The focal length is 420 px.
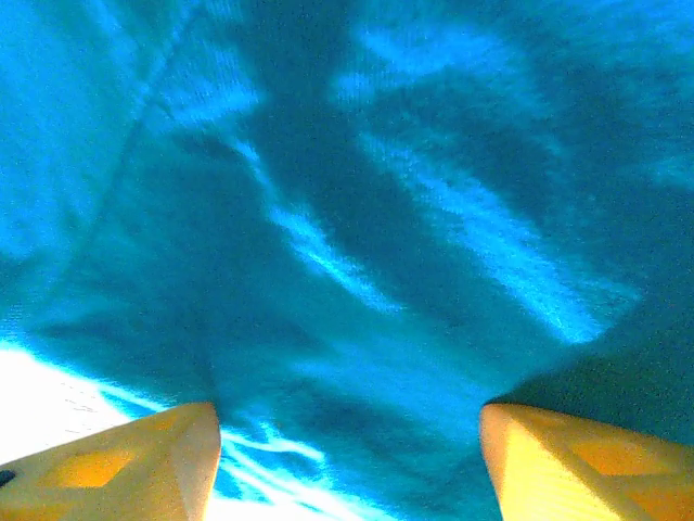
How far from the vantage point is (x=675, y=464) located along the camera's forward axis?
6.3cm

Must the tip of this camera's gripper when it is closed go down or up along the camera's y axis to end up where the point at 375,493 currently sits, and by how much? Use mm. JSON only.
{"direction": "down", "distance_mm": 26}

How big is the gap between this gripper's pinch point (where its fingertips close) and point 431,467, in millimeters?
27

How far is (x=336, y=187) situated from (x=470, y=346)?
0.132 ft

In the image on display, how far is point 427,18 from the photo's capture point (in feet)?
0.178

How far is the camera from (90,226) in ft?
0.289

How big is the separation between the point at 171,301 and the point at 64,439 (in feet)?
0.381

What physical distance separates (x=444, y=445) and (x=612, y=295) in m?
0.054

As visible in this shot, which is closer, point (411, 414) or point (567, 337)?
point (567, 337)

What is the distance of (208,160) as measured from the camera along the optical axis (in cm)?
7.4

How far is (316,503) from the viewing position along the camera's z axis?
0.119m

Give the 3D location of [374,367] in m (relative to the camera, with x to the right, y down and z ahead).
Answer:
(0.005, 0.023, 0.089)

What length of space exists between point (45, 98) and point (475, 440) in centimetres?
11.1

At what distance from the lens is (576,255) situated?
0.067 meters

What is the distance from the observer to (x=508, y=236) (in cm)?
6.8

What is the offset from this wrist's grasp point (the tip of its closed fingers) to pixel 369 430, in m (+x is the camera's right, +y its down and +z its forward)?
(0.003, 0.005, 0.008)

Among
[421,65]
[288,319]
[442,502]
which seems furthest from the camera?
[442,502]

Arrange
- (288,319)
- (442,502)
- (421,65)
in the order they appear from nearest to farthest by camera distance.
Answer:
(421,65), (288,319), (442,502)

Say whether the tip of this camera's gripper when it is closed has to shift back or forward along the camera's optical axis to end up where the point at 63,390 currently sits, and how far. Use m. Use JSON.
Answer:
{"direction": "forward", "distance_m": 0.046}

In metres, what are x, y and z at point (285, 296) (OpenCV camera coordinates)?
(-0.013, 0.007, 0.085)

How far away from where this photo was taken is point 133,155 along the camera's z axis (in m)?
0.078

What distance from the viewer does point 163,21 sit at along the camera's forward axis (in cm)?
6.2

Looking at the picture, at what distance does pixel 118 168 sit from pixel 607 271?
88 mm

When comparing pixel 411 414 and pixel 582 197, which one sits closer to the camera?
pixel 582 197

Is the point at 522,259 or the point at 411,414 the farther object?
the point at 411,414

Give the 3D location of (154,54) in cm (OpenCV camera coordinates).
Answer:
(-3.1, -3.2, 6.6)

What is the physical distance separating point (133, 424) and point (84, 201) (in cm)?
4.6
